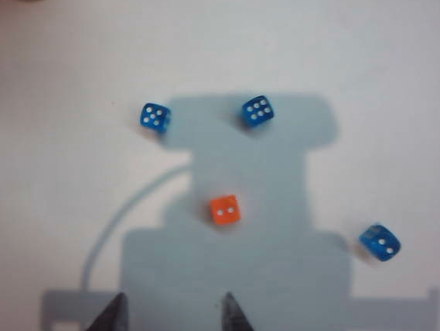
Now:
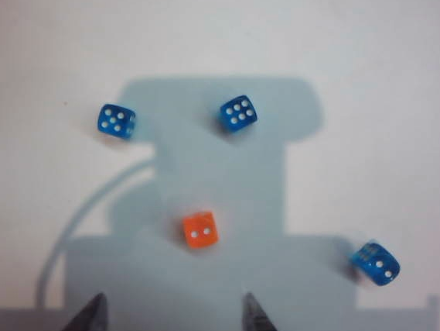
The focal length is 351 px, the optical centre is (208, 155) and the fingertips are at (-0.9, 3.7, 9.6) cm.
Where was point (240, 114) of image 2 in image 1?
[259, 111]
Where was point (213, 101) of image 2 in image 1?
[236, 102]
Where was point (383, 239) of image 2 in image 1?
[387, 223]
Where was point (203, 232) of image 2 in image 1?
[228, 210]
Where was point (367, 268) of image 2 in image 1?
[371, 246]
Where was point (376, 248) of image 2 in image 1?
[379, 229]
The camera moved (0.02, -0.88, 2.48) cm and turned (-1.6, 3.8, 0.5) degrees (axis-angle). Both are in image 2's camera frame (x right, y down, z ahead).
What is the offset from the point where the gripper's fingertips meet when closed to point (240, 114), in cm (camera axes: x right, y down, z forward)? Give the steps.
Match in image 1: (259, 111)
Lens distortion: small
Without the rotation = (259, 111) rotated by (1.6, -3.8, -0.5) degrees = (235, 101)
Parallax in y = 101 - 114 = -13 px
Pixels from centre = 101 - 155 = -54 px
Depth = (focal length * move down - pixels from centre * move ahead) / parallax = (351 * (-0.88) - (-54) * 2.48) / (-13) = (-308.88 - (-133.92)) / (-13) = -174.96 / (-13) = 13.5 cm
Right of the camera = (x - centre x) * depth / focal length = (240 - 208) * 13.5 / 351 = 1.2 cm
Down from the camera = (y - centre y) * depth / focal length = (114 - 155) * 13.5 / 351 = -1.6 cm
From the fingertips = (right, down, depth) - fingertips = (1.2, -1.6, 13.5) - (-0.9, 3.7, 9.6) = (2.1, -5.3, 3.9) cm
Would closing now pinch that exact spot? no
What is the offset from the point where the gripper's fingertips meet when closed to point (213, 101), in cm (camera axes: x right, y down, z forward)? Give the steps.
Match in image 1: (236, 102)
Lens distortion: small
Without the rotation = (236, 102) rotated by (1.6, -3.8, -0.5) degrees = (212, 92)
Parallax in y = 92 - 101 = -9 px, too small to triangulate
Depth ~ 14.6 cm
Right of the camera = (x - centre x) * depth / focal length = (213 - 208) * 14.6 / 351 = 0.2 cm
Down from the camera = (y - centre y) * depth / focal length = (101 - 155) * 14.6 / 351 = -2.2 cm
From the fingertips = (right, down, depth) - fingertips = (0.2, -2.2, 14.6) - (-0.9, 3.7, 9.6) = (1.1, -5.9, 5.0) cm
Would closing now pinch that exact spot? no
